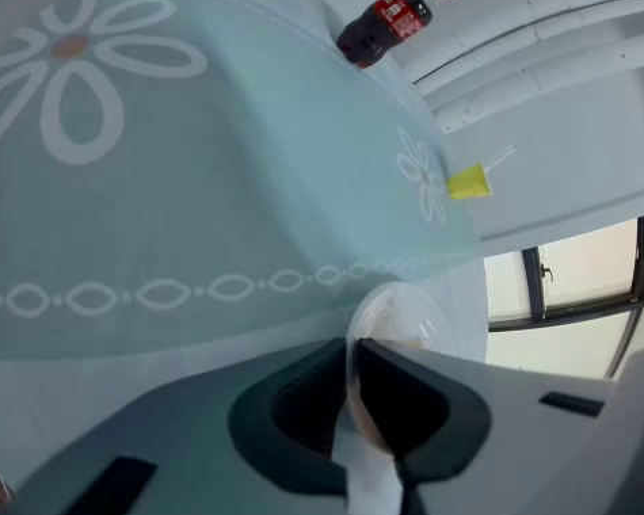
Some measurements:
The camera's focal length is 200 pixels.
Q1. What distance separates point <171, 113> from the camera in centimeters? Tell me briefly.
A1. Close to 7.4cm.

Q2. Point <380, 170>: more than 44cm from the lens or not? (Y/N)
A2. N

Q3. nearer the camera? point <239, 236> or point <167, 328>
Tell me briefly.
A3. Point <167, 328> is closest.

Q4. I need to know which is nearer the camera, point <248, 332> or point <465, 193>. Tell me briefly.
A4. Point <248, 332>, it seems.

Q5. So how far away from us is point <189, 90> in this picture in centimeters? Tell me briefly.
A5. 7.9cm, roughly.

